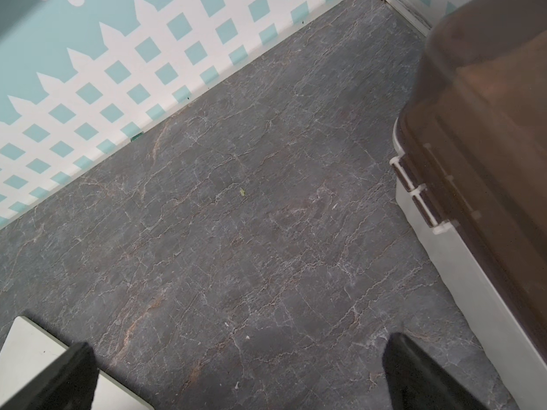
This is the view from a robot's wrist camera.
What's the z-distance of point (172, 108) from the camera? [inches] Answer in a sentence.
The camera sees point (172, 108) at a depth of 20.1 inches.
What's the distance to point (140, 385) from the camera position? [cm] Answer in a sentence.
Point (140, 385) has a depth from the camera of 35.7 centimetres.
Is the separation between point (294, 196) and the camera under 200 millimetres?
no
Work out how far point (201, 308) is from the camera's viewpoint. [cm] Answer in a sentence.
From the viewpoint of this photo, point (201, 308) is 37.0 centimetres away.
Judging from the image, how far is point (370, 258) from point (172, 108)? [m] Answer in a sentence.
The vector from point (370, 258) to point (172, 108) has a length of 0.401 metres.
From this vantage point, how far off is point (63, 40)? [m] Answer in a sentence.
Point (63, 40) has a depth from the camera of 0.386 metres.
